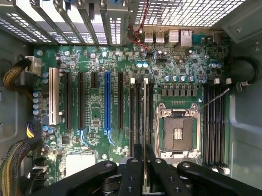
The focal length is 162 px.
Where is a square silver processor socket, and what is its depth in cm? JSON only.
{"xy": [178, 133], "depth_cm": 26.7}
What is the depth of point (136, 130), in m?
0.262
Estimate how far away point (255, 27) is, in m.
0.182
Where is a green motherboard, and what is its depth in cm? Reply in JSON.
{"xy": [94, 61], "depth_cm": 25.7}
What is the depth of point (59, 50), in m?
0.253
